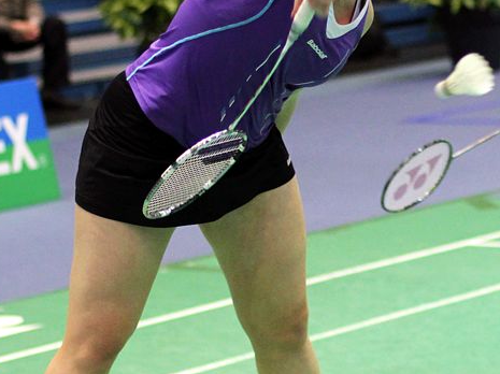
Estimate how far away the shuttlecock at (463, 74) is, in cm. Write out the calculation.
Endpoints: (435, 85), (494, 85)
True size ≈ 16.7 cm
Size in pixels = 494 - 435 = 59 px
Focal length ≈ 1510 px
Depth = focal length · true size / size in pixels = 1510 · 16.7 / 59 = 427.4 cm
